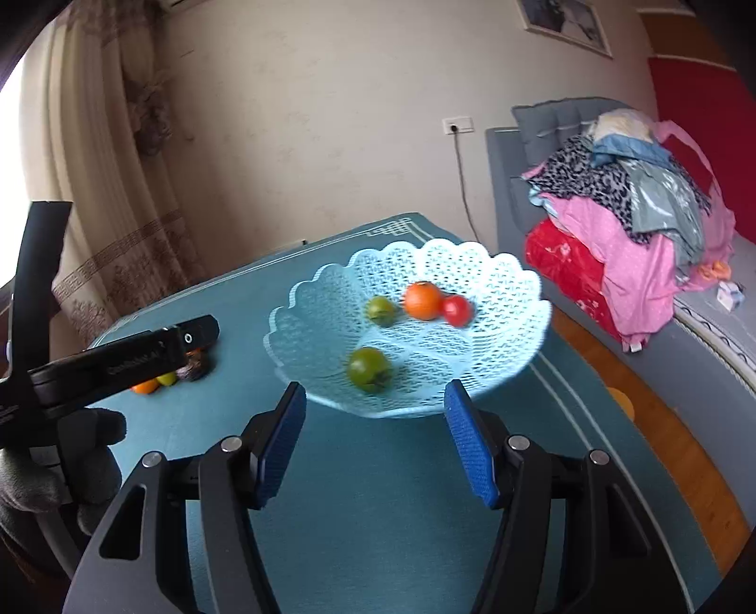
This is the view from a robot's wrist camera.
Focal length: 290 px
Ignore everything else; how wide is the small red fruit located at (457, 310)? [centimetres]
Something like 2.9 cm.
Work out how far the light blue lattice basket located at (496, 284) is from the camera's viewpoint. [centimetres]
Depth: 24.8 cm.
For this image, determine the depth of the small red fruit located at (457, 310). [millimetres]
Close to 247 mm.
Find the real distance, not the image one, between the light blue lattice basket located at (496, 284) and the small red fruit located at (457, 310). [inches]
1.8 in or so.
